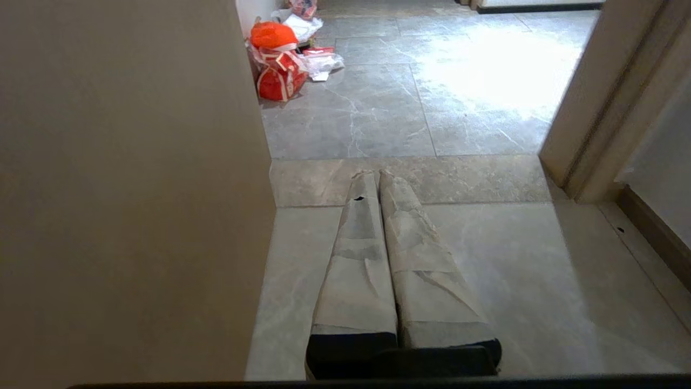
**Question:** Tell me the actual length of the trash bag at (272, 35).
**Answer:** 0.20 m

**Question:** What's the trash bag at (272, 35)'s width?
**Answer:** 0.11 m

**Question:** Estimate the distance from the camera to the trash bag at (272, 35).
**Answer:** 1.46 m

